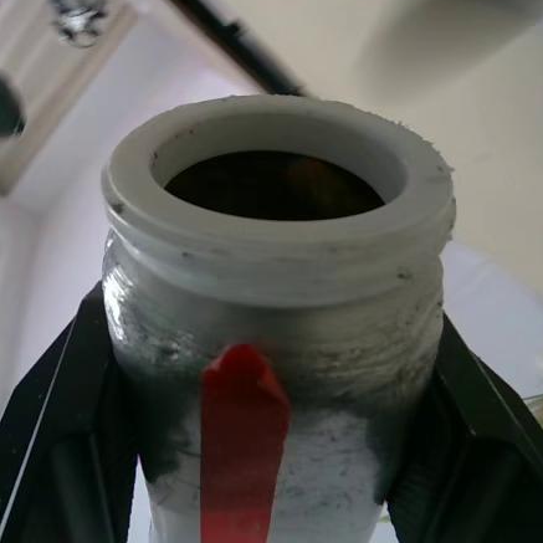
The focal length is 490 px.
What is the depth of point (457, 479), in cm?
6.1
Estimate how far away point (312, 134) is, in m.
0.068
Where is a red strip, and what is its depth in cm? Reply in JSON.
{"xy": [232, 444], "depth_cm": 5.9}
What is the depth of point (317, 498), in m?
0.066
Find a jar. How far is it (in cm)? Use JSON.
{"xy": [334, 297], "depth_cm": 5.3}
